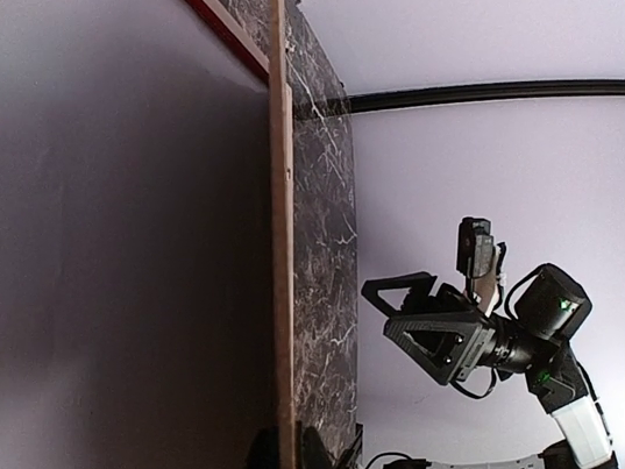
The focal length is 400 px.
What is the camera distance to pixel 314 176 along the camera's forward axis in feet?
1.761

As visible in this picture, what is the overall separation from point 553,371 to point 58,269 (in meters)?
0.444

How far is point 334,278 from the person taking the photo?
0.613 m

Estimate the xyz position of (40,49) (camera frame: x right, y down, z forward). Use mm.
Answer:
(-120, -83, 135)

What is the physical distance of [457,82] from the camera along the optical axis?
0.823 m

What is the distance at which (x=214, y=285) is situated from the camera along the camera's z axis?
0.914ft

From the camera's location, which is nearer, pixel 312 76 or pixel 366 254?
pixel 312 76

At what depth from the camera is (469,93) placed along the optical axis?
0.829 m

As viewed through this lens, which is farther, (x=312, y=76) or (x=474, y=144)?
(x=474, y=144)

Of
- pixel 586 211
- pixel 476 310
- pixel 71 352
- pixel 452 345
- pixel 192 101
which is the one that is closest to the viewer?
pixel 71 352

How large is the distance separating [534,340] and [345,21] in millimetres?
562

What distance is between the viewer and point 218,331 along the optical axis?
0.278 metres

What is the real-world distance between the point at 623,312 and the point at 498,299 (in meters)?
0.617

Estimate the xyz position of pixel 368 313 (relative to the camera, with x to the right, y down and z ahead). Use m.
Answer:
(0.120, 0.168, 0.839)

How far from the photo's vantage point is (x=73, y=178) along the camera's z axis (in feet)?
0.524

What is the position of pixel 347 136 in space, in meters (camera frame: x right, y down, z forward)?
(0.070, -0.192, 0.773)

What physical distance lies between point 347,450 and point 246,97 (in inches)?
24.91

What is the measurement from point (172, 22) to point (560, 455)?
718mm

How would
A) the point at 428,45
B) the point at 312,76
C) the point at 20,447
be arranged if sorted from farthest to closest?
1. the point at 428,45
2. the point at 312,76
3. the point at 20,447

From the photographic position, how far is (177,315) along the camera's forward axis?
0.763 ft

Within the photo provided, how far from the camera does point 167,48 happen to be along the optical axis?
0.229m

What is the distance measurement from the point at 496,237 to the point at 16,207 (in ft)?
2.785

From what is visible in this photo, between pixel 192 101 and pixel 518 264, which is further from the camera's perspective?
pixel 518 264
